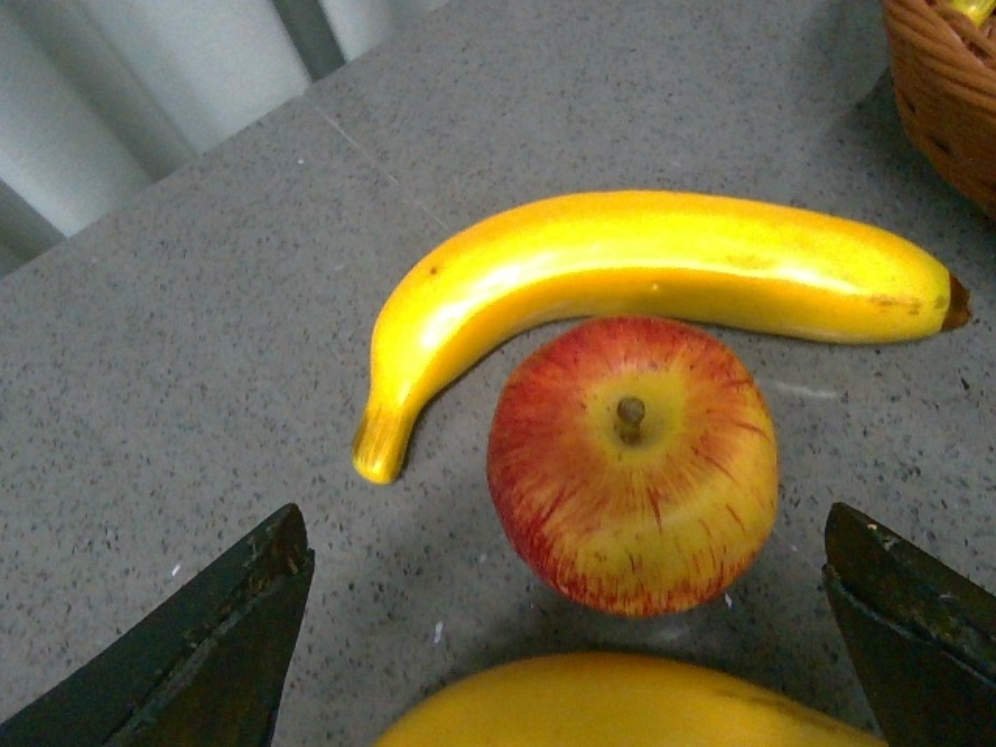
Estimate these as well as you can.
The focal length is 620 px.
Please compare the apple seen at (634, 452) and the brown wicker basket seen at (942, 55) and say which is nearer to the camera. The apple is nearer.
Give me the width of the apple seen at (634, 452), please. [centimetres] About 6.3 centimetres, judging by the image.
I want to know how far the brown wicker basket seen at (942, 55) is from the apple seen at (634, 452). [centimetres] Roughly 15.1 centimetres.
